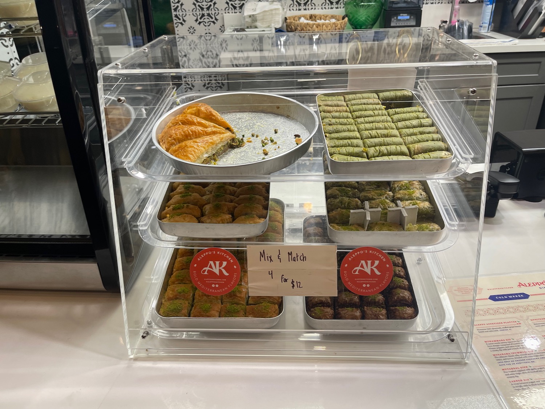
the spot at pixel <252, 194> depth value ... 88.8 centimeters
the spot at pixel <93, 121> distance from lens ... 83.2 centimeters
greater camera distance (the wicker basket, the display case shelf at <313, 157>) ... the wicker basket
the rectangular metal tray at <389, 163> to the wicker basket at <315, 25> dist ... 128.4 centimeters
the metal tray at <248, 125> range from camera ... 87.1 centimeters
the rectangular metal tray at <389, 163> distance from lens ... 77.5 centimeters
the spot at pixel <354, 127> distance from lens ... 86.4 centimeters
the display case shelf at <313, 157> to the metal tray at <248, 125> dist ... 11.8 centimeters
